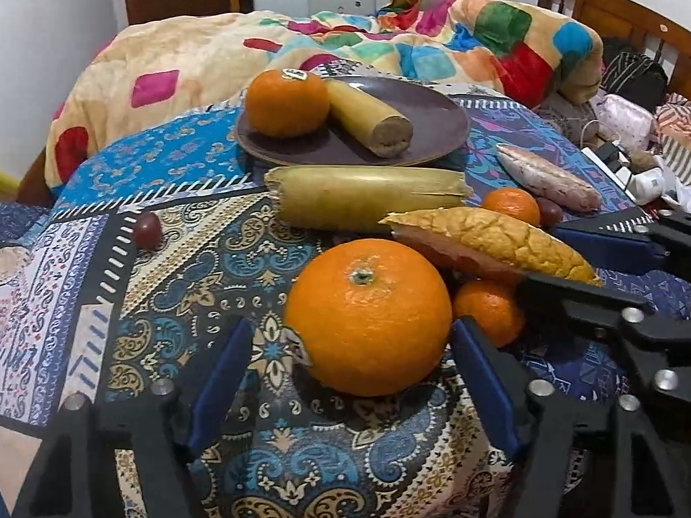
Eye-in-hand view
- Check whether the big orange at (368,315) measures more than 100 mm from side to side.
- No.
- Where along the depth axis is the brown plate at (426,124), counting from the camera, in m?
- Roughly 0.274 m from the viewpoint.
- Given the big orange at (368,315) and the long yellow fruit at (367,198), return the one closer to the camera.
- The big orange is in front.
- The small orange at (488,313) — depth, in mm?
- That's 121 mm.
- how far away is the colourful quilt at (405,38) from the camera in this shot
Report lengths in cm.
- Around 62.2 cm.
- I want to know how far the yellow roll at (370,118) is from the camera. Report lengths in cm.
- Estimated at 21.9 cm.
